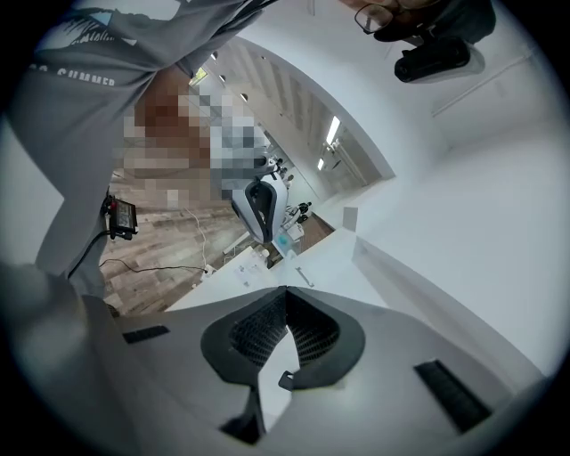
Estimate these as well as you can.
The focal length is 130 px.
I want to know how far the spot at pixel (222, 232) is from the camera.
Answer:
Roughly 159.2 cm from the viewpoint.
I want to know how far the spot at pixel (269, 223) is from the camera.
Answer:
Roughly 18.3 cm from the viewpoint.
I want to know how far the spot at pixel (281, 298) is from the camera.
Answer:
Roughly 9.9 cm from the viewpoint.
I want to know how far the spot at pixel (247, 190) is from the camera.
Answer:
Roughly 18.4 cm from the viewpoint.
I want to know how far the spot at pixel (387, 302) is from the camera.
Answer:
Roughly 37.5 cm from the viewpoint.
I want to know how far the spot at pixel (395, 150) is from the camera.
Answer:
Roughly 75.4 cm from the viewpoint.
